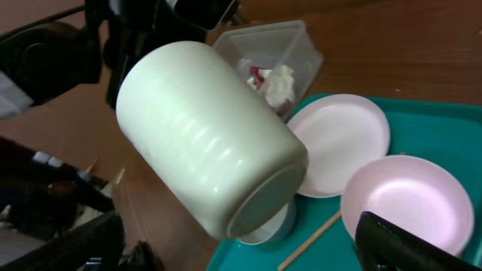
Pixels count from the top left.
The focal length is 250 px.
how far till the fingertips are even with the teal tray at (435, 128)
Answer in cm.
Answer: Around 22.4 centimetres
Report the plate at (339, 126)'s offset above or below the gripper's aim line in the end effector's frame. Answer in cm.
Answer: Down: 8.8 centimetres
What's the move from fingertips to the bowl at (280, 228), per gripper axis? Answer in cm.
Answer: Right: 5.8 centimetres, down: 19.2 centimetres, forward: 18.7 centimetres
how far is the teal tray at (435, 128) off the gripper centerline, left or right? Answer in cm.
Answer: Right: 25.8 centimetres
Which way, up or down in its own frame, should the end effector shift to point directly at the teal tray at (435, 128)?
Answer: Down
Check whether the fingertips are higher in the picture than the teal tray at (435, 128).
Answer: No
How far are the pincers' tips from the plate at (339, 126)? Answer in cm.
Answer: Around 36.2 centimetres
